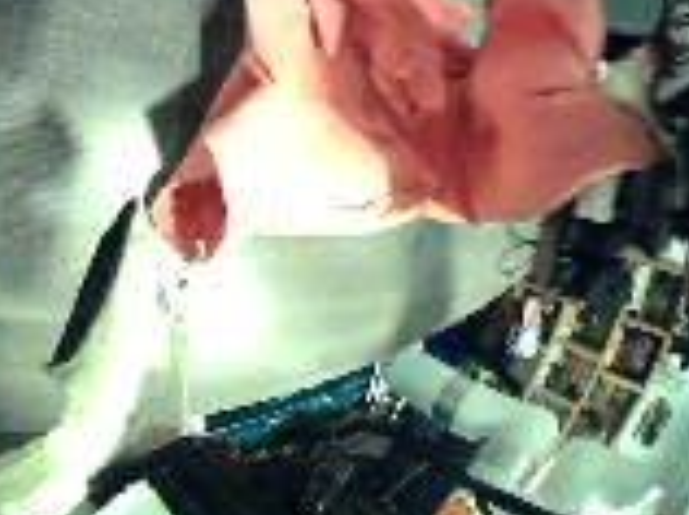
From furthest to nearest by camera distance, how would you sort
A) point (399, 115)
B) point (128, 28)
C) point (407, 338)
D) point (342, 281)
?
1. point (407, 338)
2. point (342, 281)
3. point (399, 115)
4. point (128, 28)

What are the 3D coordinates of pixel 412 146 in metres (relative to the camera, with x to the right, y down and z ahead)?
(0.061, -0.095, 0.278)

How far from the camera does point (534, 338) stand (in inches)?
71.36

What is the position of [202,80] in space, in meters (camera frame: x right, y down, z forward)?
(-0.082, -0.102, 0.163)

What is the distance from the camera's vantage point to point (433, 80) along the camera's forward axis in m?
0.26

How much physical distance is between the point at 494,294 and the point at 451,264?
0.27 meters

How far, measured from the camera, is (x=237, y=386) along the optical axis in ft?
0.90

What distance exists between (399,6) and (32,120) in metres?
0.27

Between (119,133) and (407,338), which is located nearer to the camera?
(119,133)

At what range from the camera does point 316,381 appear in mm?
348

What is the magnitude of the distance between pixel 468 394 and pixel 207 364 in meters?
0.44

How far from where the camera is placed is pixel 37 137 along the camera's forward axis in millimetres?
114

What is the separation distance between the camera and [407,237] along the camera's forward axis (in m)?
0.37

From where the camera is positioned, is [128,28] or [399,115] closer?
[128,28]

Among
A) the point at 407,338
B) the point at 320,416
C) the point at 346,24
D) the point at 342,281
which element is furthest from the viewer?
the point at 320,416

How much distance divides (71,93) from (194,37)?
7.7cm

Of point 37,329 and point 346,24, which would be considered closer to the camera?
point 37,329

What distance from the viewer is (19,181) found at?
11.5 centimetres

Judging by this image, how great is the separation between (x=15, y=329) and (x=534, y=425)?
60.7cm

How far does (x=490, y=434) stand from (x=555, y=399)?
2.22 m

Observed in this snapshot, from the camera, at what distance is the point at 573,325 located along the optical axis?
2103 millimetres

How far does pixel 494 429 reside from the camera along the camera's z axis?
475mm

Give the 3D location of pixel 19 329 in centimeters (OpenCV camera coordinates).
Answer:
(-18.6, 5.4, 13.7)
